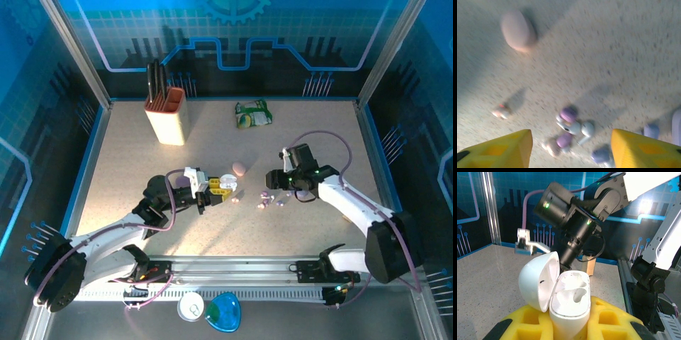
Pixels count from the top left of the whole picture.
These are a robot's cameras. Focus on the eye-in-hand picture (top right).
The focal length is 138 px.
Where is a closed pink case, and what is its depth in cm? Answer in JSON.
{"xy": [517, 29], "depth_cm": 18.7}
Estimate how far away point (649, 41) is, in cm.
15.7
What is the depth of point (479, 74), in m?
0.243
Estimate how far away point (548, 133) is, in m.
0.195
